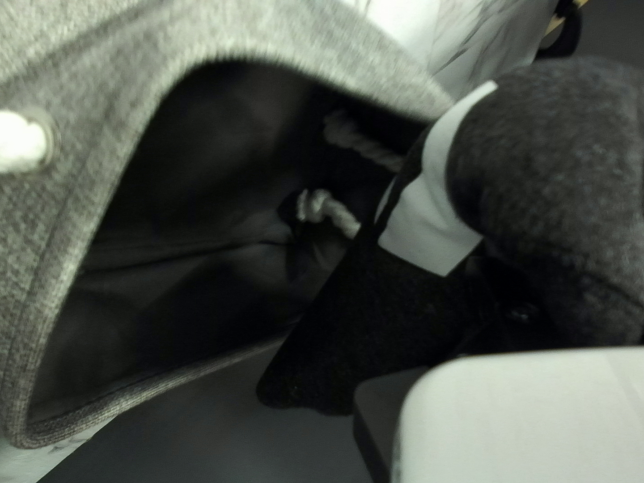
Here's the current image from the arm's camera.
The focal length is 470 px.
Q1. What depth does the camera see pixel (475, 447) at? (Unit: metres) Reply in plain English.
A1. Pixel (475, 447) is at a depth of 0.064 m.

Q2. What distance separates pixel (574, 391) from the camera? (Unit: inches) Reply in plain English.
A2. From the viewpoint of this photo, pixel (574, 391) is 2.7 in away.

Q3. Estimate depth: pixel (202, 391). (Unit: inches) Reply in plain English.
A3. The depth of pixel (202, 391) is 20.2 in.

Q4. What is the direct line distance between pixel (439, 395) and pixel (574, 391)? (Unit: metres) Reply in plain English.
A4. Taking depth into account, pixel (439, 395) and pixel (574, 391) are 0.020 m apart.

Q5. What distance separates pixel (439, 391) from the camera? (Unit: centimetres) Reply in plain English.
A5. From the viewpoint of this photo, pixel (439, 391) is 7.3 cm away.

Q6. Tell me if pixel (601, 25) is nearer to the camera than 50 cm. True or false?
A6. false

